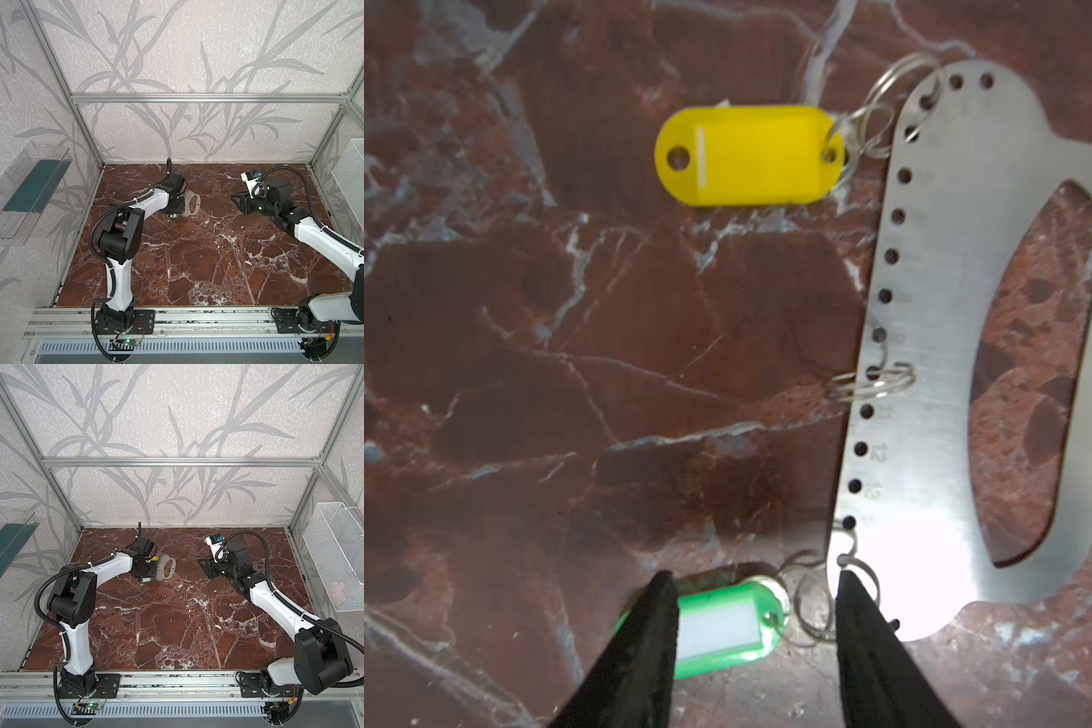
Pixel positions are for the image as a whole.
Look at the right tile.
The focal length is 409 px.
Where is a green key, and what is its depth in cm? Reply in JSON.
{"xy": [723, 624], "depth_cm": 11.5}
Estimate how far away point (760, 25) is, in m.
0.107
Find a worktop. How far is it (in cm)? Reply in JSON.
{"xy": [489, 378], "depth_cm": 11.1}
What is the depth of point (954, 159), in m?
0.111
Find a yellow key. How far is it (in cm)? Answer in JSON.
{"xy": [742, 155], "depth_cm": 10.6}
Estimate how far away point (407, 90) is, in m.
0.105
